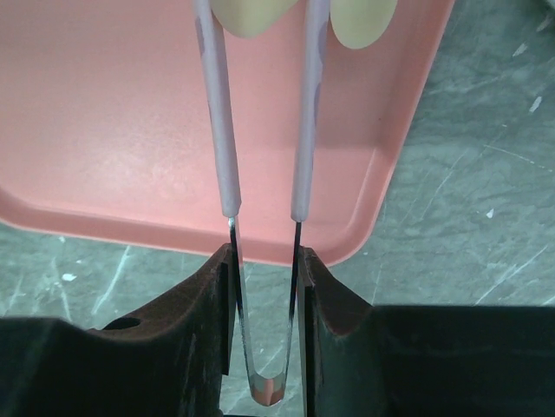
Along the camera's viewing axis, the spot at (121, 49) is 17.6 cm out.
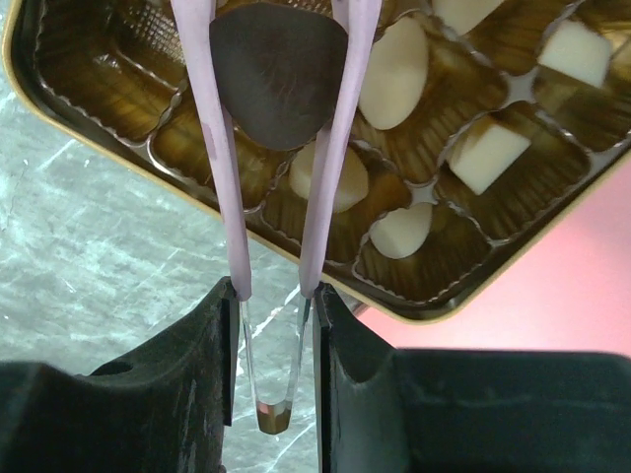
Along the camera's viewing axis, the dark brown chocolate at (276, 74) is 9.0 cm out.
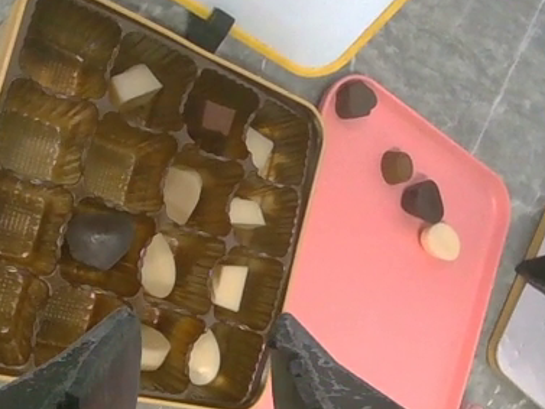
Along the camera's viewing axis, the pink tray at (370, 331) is 46.6 cm out.
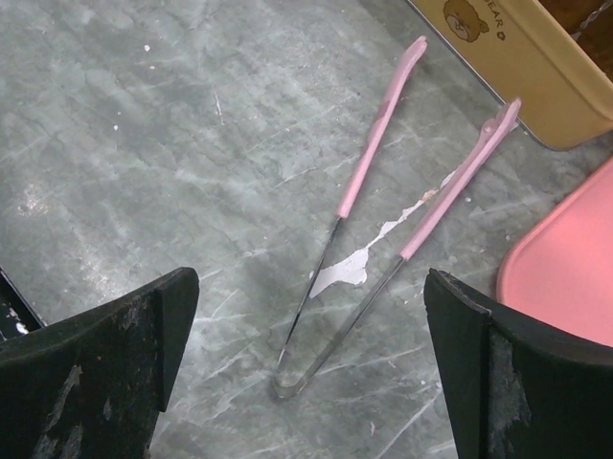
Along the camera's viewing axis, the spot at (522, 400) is 7.4 cm out.
